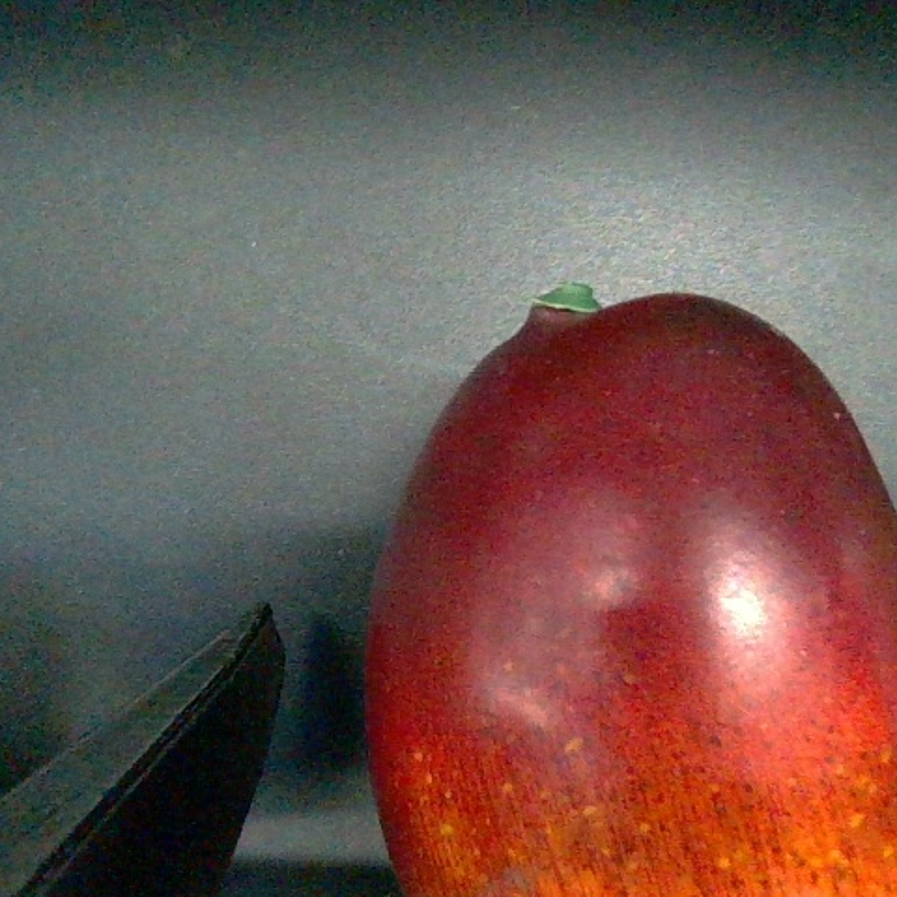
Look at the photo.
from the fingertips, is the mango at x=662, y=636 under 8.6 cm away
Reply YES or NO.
YES
